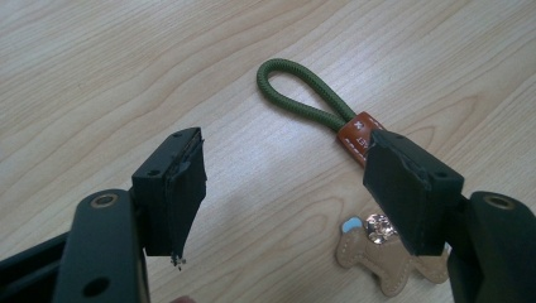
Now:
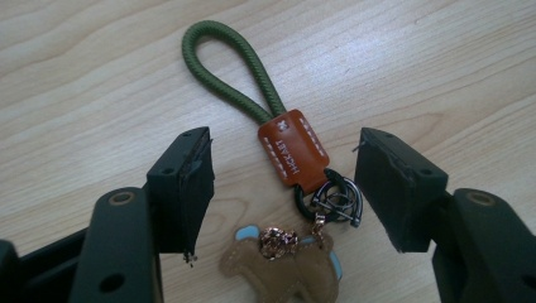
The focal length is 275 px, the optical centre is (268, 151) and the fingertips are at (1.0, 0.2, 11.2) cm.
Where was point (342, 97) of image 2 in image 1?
[393, 98]
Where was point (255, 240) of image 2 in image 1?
[361, 229]
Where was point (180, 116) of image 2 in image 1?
[266, 138]
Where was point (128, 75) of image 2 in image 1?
[215, 113]
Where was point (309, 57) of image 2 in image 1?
[357, 73]
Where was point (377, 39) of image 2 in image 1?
[405, 50]
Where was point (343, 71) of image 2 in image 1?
[387, 78]
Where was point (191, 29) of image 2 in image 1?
[262, 67]
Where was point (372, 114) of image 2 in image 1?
[421, 106]
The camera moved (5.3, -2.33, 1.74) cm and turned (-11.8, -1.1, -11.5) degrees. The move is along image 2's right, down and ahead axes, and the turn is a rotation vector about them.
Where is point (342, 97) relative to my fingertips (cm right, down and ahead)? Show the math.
Same point in image 1: (393, 98)
Lens distortion: small
With the camera's turn undone = (393, 98) rotated by (11.8, 1.1, 11.5) degrees = (421, 65)
Disparity in x = 421 − 342 = 79 px
Pixels from centre = 421 − 268 = 153 px
Depth = (focal length × move right − pixels from centre × move ahead) / disparity = (275 × 5.3 − 153 × 1.74) / 79 = (1457.5 − 266.22) / 79 = 1191.28 / 79 = 15.1 cm
Right of the camera = (x − centre x) × depth / focal length = (342 − 268) × 15.1 / 275 = 4.1 cm
Down from the camera = (y − centre y) × depth / focal length = (97 − 151) × 15.1 / 275 = -3.0 cm
Offset = (right, down, depth) − fingertips = (4.1, -3.0, 15.1) − (1.0, 0.2, 11.2) = (3.1, -3.2, 3.9) cm
Is that point where the fingertips would close? no
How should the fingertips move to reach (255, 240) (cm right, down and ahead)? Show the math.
Same point in image 1: (361, 229)
Lens distortion: small
With the camera's turn undone = (361, 229) rotated by (11.8, 1.1, 11.5) degrees = (352, 188)
Disparity in x = 352 − 255 = 97 px
Pixels from centre = 352 − 268 = 84 px
Depth = (focal length × move right − pixels from centre × move ahead) / disparity = (275 × 5.3 − 84 × 1.74) / 97 = (1457.5 − 146.16) / 97 = 1311.34 / 97 = 13.5 cm
Right of the camera = (x − centre x) × depth / focal length = (255 − 268) × 13.5 / 275 = -0.6 cm
Down from the camera = (y − centre y) × depth / focal length = (240 − 151) × 13.5 / 275 = 4.4 cm
Offset = (right, down, depth) − fingertips = (-0.6, 4.4, 13.5) − (1.0, 0.2, 11.2) = (-1.6, 4.2, 2.3) cm
Is that point where the fingertips would close? no
